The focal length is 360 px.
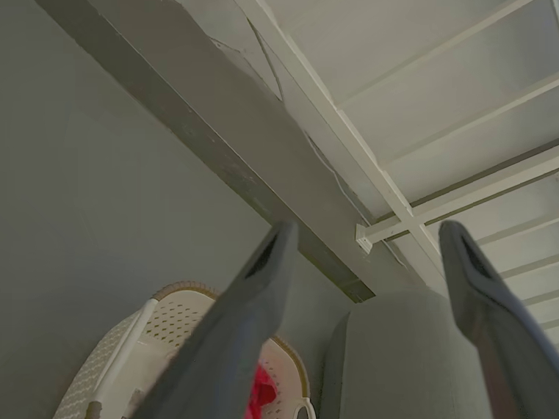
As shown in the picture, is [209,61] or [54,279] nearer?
[54,279]

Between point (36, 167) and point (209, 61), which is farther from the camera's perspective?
point (209, 61)

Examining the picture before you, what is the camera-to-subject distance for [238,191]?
816mm

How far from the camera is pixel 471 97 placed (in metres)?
0.921

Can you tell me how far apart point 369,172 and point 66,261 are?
629 millimetres

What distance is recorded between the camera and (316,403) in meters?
0.722

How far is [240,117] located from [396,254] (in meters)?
0.749

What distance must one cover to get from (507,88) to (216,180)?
796 mm

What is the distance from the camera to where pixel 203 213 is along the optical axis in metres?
0.722

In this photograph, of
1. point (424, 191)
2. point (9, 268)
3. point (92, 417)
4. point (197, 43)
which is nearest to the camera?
point (92, 417)

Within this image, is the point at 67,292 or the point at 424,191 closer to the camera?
the point at 67,292

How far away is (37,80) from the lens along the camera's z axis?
584 mm

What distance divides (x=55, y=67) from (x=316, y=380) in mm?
734

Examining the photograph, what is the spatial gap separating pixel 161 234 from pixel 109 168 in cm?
12.8

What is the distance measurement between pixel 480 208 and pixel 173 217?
36.45 inches

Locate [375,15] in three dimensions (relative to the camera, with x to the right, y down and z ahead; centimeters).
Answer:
(23.5, -48.5, 85.9)

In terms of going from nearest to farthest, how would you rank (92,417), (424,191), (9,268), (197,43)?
(92,417) → (9,268) → (197,43) → (424,191)

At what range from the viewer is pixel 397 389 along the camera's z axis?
0.575 meters

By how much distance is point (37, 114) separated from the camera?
0.565m

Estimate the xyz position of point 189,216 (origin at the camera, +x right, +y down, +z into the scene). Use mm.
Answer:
(-159, 12, 700)

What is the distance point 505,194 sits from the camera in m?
1.014

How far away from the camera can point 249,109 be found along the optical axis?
0.870m

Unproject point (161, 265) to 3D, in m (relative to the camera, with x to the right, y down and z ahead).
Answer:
(-0.183, 0.088, 0.613)
